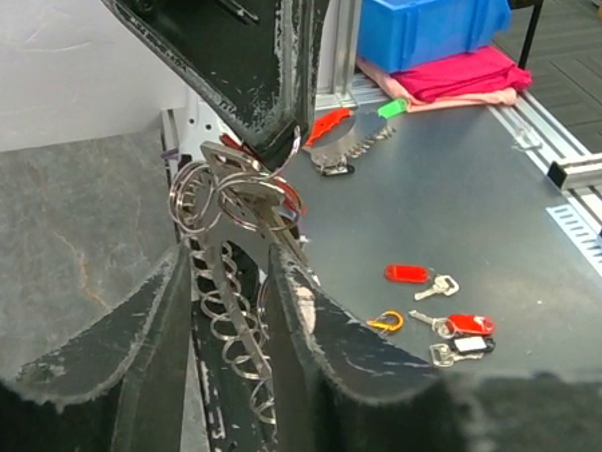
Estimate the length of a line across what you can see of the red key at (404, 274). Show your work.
Real size ≈ 4.9 cm
Opposite edges: (385, 274), (428, 274)
Size in the image = 428 - 385 = 43 px
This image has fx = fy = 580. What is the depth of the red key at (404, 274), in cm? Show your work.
Depth = focal length × real size / size in the image = 580 × 4.9 / 43 = 66.1 cm
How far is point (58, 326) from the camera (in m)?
0.632
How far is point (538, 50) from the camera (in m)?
2.632
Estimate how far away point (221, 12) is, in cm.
16.3
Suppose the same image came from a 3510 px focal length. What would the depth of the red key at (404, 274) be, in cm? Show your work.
Depth = focal length × real size / size in the image = 3510 × 4.9 / 43 = 400.0 cm
